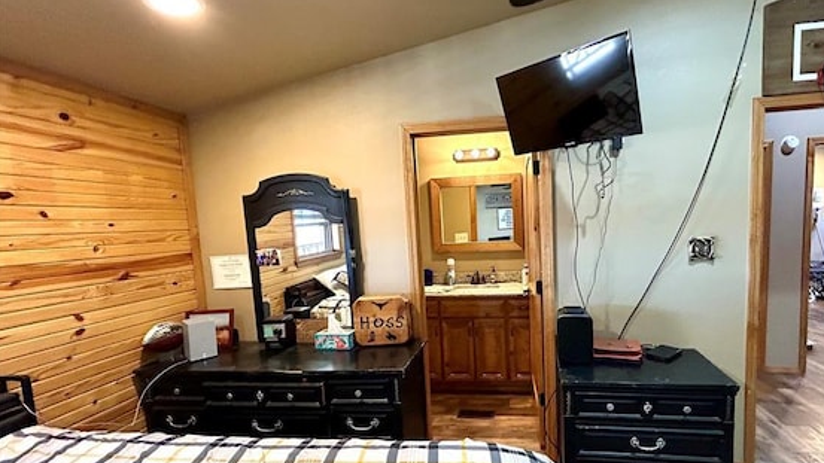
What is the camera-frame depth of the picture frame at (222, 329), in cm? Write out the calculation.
Edge pixels: (185, 317), (235, 317)
Real size across the line of sight ≈ 30.9 cm
Apparent size = 235 - 185 = 50 px
Focal length ≈ 420 px
Depth = focal length * real size / apparent size = 420 * 30.9 / 50 = 259.6 cm
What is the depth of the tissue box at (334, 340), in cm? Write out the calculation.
Edge pixels: (313, 340), (354, 339)
Real size across the line of sight ≈ 23.9 cm
Apparent size = sqrt((354 - 313)^2 + (340 - 339)^2) = 41 px
Depth = focal length * real size / apparent size = 420 * 23.9 / 41 = 244.8 cm
